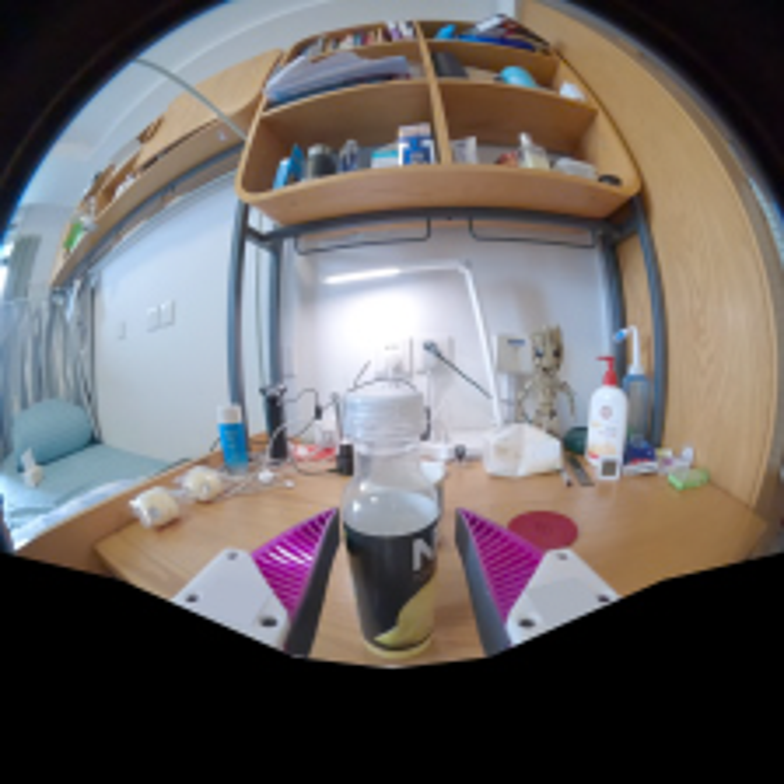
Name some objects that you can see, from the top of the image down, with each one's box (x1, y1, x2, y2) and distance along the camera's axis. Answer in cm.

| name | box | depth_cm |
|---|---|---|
| clear plastic bottle | [518, 133, 550, 168] | 37.7 |
| white desk lamp | [322, 259, 504, 427] | 59.7 |
| groot figurine | [522, 326, 574, 434] | 51.5 |
| white pump bottle | [584, 357, 626, 466] | 43.3 |
| blue bottle | [217, 402, 248, 472] | 48.5 |
| green plastic item | [564, 427, 588, 455] | 54.6 |
| white roll | [182, 466, 224, 500] | 37.3 |
| white roll | [130, 486, 178, 528] | 28.0 |
| red round coaster | [508, 511, 578, 550] | 29.7 |

